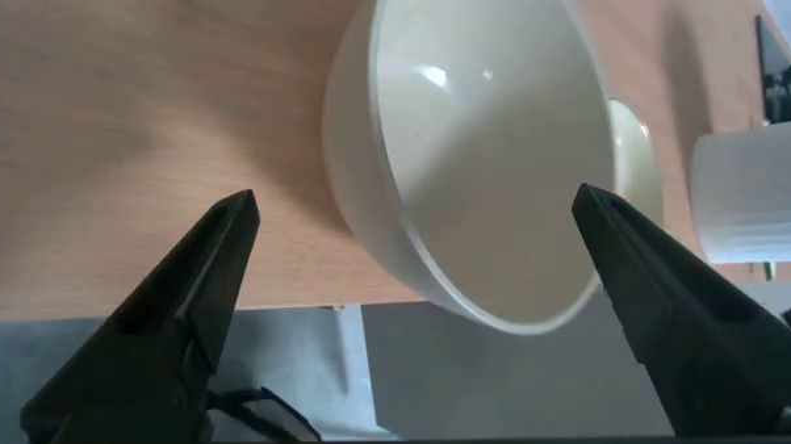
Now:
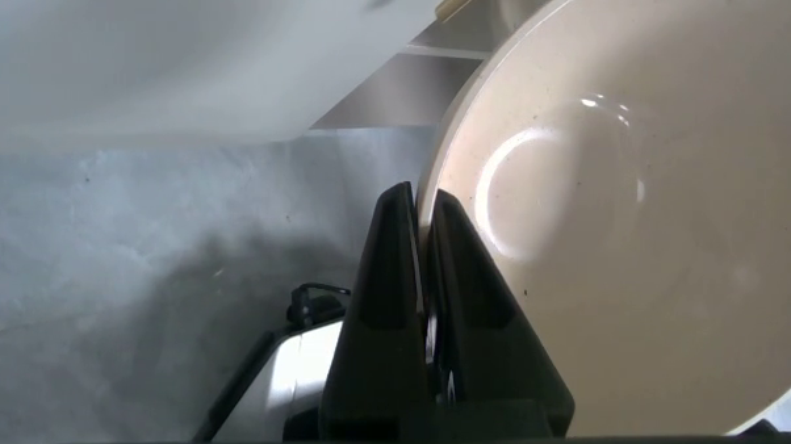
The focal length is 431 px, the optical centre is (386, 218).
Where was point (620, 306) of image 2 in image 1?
out of view
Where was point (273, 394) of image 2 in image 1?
out of view
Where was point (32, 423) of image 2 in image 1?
out of view
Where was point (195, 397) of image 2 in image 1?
out of view
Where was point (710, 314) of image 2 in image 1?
out of view
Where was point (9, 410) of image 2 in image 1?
out of view
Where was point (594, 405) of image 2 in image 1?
out of view
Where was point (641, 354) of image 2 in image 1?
out of view
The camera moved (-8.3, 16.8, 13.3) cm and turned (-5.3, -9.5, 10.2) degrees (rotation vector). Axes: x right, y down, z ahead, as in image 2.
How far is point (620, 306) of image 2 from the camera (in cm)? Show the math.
In image 1: out of view, so can't triangulate
Depth by eye ≈ 16.9 cm
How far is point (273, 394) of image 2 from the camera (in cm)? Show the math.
In image 1: out of view, so can't triangulate
Depth by eye ≈ 51.5 cm
